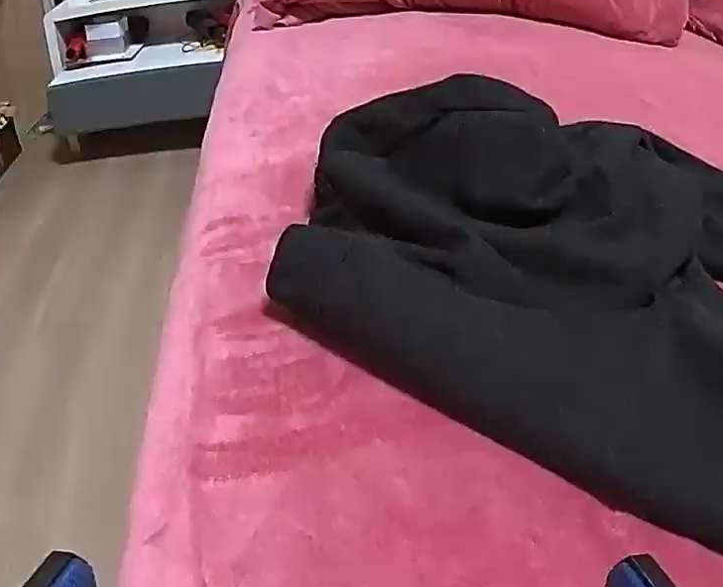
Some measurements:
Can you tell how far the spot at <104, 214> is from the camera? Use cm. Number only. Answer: 142.9
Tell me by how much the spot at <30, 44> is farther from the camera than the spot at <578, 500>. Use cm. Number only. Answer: 144.8
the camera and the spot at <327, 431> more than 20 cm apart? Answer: Yep.
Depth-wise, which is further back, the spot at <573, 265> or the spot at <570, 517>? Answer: spot at <573, 265>
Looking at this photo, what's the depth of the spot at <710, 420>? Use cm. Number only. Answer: 30.7
